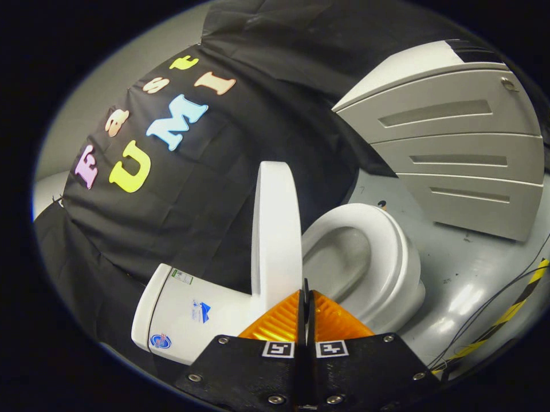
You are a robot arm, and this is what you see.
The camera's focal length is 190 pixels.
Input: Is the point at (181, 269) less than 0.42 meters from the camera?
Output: no
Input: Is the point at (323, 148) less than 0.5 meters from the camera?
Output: no
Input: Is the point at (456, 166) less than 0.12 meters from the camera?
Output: no
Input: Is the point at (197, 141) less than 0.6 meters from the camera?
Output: no
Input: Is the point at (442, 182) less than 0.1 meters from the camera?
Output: no
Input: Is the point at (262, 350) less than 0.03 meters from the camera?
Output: no
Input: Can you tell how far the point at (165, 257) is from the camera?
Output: approximately 0.961 meters
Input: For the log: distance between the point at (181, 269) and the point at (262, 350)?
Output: approximately 1.143 meters
